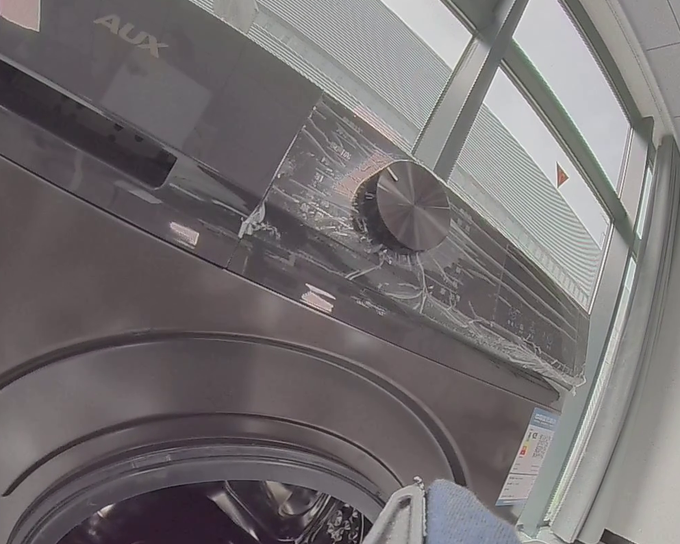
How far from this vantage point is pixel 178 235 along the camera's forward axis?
17.4 cm

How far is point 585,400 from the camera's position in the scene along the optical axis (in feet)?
5.13

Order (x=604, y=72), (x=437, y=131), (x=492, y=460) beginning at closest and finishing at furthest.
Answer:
1. (x=492, y=460)
2. (x=437, y=131)
3. (x=604, y=72)

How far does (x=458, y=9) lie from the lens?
3.812 feet

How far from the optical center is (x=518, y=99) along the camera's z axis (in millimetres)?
1332

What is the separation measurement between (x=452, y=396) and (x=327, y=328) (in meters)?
0.12

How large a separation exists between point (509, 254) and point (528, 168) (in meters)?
1.37

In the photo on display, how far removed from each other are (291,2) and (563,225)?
1520 mm

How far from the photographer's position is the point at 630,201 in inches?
70.63

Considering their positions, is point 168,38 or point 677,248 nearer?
point 168,38

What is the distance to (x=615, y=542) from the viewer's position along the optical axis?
1368 millimetres

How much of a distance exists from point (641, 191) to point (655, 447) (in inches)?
67.01

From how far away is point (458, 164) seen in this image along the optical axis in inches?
46.41

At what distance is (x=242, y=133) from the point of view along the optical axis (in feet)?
0.59

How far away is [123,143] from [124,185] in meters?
0.02

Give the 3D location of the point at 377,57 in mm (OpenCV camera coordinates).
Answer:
(98, -724, 1104)

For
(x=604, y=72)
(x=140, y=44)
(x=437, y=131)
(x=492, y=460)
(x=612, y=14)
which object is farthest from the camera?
(x=604, y=72)

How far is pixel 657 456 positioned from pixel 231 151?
8.392 feet

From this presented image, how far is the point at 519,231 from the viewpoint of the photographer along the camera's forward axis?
1371 millimetres

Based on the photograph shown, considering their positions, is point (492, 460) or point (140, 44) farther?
point (492, 460)

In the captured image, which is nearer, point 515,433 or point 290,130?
point 290,130

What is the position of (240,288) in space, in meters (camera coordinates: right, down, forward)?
(-0.052, 0.008, 0.189)

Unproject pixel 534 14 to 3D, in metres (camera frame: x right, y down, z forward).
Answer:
(0.851, -1.273, 1.324)
